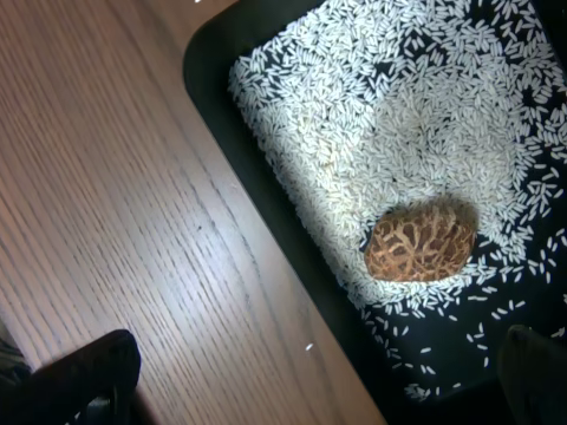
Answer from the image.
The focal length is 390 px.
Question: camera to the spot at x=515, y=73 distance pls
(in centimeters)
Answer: 19.7 centimeters

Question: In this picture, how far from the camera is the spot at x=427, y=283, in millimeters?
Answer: 228 millimeters

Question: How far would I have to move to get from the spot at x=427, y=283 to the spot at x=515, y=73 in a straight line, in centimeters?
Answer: 12.9 centimeters

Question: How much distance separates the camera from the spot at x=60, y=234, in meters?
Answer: 0.265 meters

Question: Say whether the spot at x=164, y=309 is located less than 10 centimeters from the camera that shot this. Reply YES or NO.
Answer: NO

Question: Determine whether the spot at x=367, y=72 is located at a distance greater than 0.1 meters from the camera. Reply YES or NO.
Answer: YES

